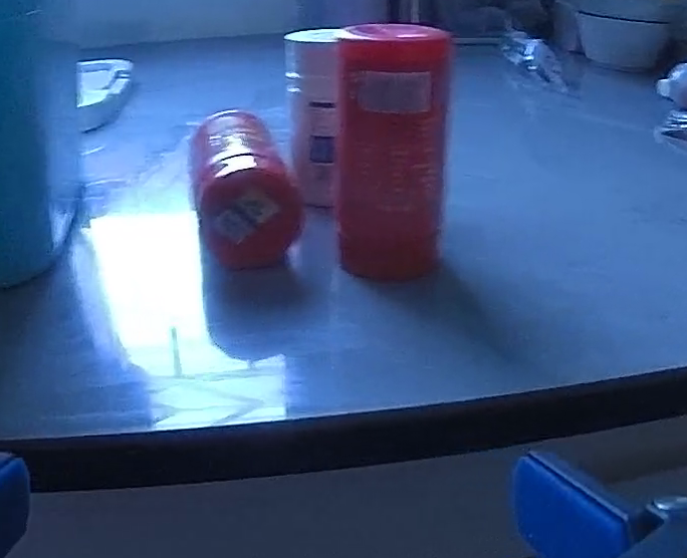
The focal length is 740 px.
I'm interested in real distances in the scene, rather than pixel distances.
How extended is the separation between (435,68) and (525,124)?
301 mm

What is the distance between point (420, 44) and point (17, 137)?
0.567 feet

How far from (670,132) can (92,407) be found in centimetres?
49.5

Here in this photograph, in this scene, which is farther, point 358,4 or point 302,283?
point 358,4

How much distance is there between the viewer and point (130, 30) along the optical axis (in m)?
0.96

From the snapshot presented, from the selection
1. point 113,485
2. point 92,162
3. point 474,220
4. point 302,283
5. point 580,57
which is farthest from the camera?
point 580,57

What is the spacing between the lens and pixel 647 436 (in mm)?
281

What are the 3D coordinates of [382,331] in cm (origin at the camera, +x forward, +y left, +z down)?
(29.5, -1.5, 2.1)

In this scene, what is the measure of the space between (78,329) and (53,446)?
0.241 ft

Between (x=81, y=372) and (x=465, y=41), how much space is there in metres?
0.77

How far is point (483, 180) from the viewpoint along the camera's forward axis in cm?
45.6

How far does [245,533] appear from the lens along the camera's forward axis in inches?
10.04

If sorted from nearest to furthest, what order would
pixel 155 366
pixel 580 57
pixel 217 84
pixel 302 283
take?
pixel 155 366 < pixel 302 283 < pixel 217 84 < pixel 580 57

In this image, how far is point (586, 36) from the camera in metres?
0.81

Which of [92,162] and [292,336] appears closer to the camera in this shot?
[292,336]

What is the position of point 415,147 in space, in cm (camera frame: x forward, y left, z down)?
(30.4, -3.0, -5.4)

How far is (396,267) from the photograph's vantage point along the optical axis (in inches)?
13.01

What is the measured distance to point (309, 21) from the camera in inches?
39.58

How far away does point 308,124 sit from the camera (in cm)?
39.1

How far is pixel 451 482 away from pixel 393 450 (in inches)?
1.07

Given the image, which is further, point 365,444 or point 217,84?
point 217,84

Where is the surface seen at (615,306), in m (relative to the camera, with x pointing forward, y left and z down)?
(0.311, -0.119, 0.012)

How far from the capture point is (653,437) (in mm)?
284
